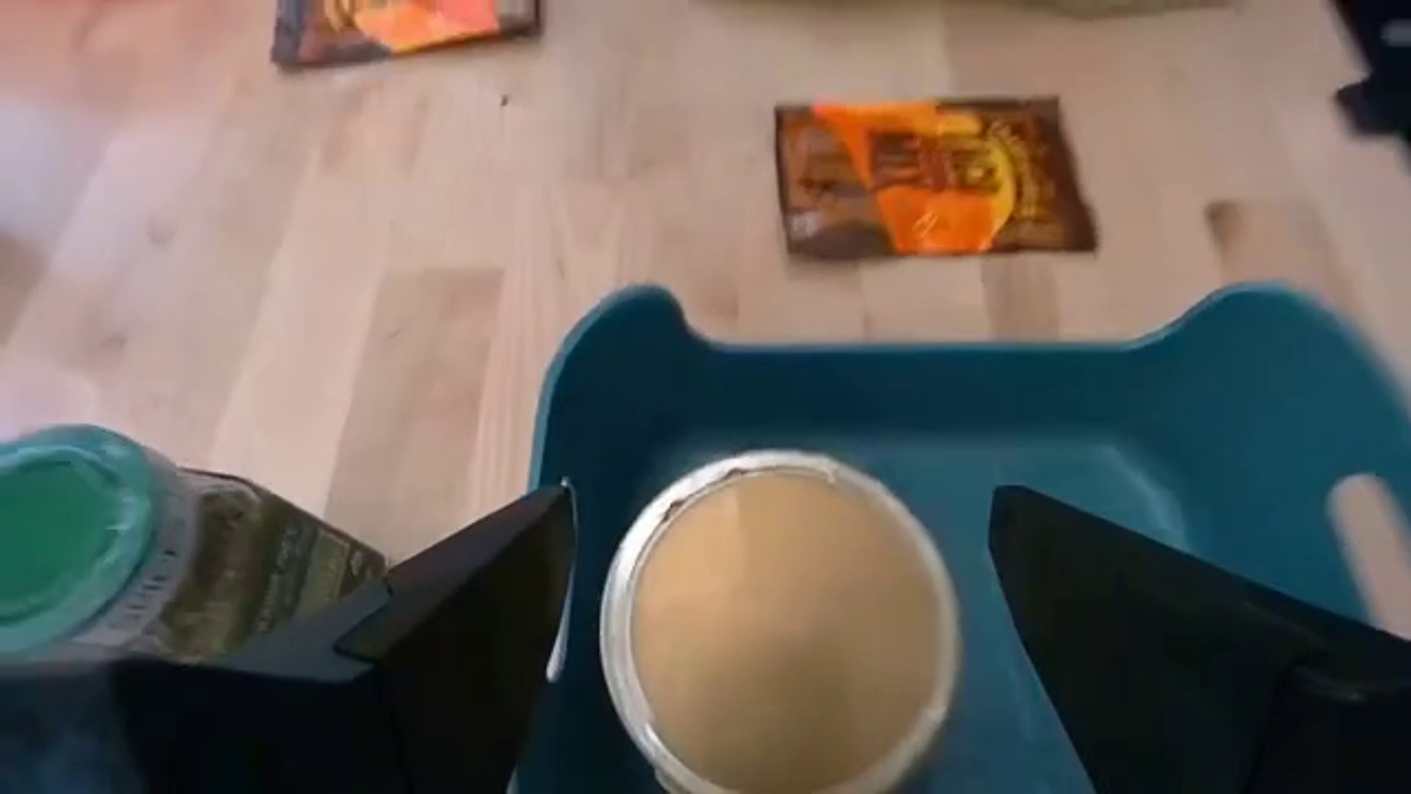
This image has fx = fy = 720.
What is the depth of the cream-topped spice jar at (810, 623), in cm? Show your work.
Actual size ≈ 5.7 cm
Endpoints: (602, 623), (957, 623)
Size in the image = 957 − 602 = 355 px
Distance = focal length × actual size / size in the image = 720 × 5.7 / 355 = 11.6 cm
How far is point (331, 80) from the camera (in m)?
0.329
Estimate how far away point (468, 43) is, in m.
0.336
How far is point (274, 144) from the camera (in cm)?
31.3
